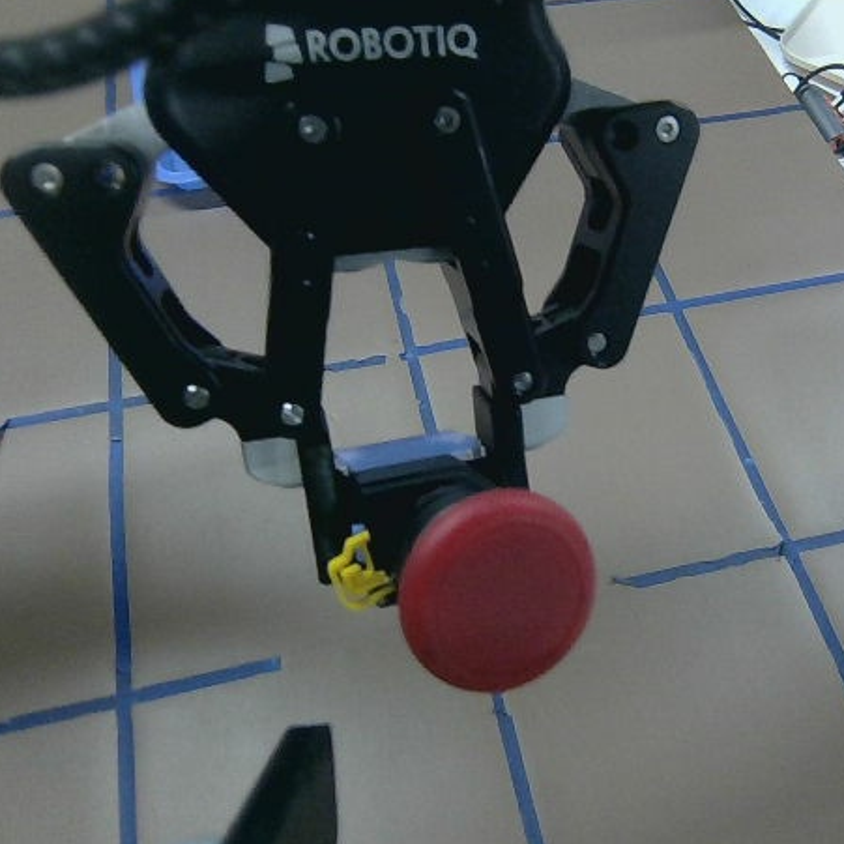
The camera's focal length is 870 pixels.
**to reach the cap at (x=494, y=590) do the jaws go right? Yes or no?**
no

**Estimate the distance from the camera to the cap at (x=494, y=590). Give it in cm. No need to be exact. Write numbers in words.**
sixteen centimetres

